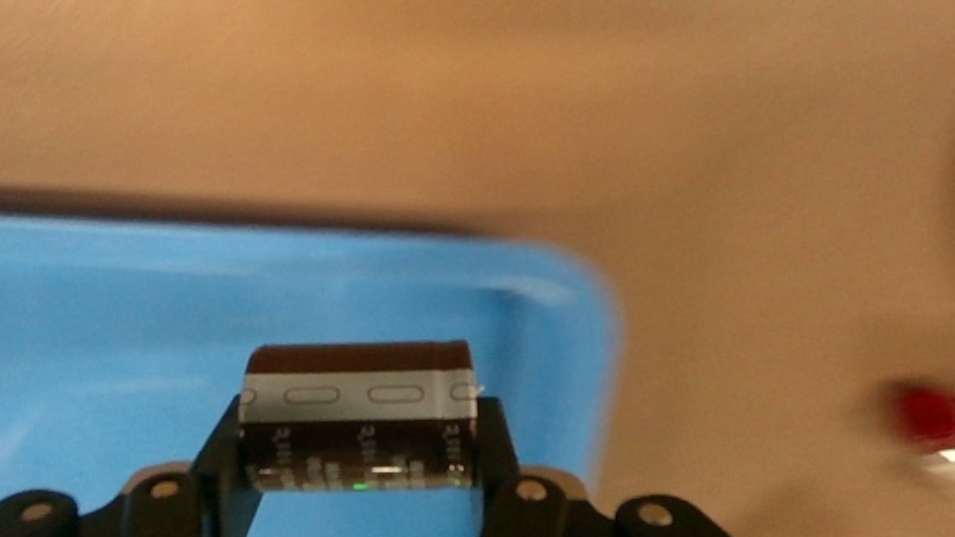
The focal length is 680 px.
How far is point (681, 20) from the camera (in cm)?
21.1
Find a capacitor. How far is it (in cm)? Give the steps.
Location: (357, 418)
Opposite edges: (240, 420), (476, 414)
Size in the image = sqrt((476 - 240)**2 + (420 - 414)**2) = 236 px
True size ~ 4.6 cm
Depth = focal length * true size / size in the image = 680 * 4.6 / 236 = 13.3 cm
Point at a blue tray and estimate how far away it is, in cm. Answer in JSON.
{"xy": [58, 354], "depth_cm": 23.6}
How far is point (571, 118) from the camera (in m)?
0.220
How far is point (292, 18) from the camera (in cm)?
20.5
